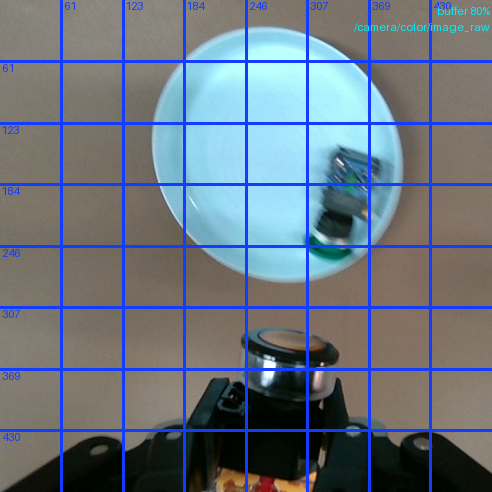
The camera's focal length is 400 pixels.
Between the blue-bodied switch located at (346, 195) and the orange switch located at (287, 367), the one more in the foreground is the orange switch.
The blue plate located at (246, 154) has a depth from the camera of 0.303 m.
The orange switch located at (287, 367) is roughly 0.032 m across.
